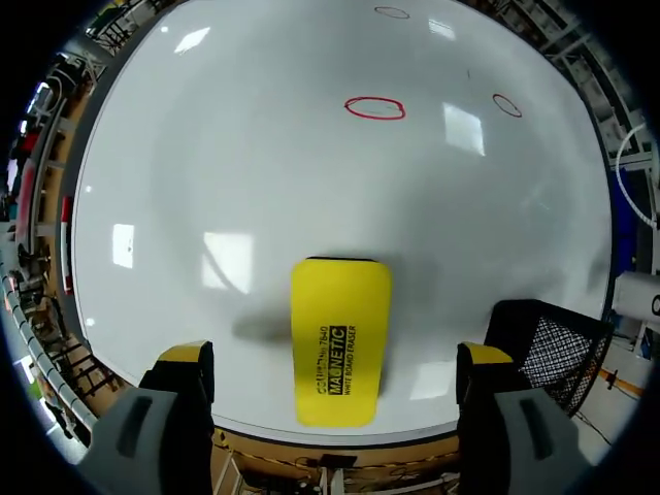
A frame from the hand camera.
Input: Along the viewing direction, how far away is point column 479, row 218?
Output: 12.9 cm.
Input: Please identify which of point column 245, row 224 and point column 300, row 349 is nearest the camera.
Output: Point column 300, row 349.
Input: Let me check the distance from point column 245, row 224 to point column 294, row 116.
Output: 7.8 cm.
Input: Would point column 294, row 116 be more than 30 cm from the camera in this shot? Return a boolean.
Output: False
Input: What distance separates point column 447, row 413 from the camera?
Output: 14.1 cm.
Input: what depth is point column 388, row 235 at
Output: 12.8 cm.
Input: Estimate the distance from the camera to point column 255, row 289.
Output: 12.7 cm.
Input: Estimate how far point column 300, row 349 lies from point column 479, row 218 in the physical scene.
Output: 14.3 cm.
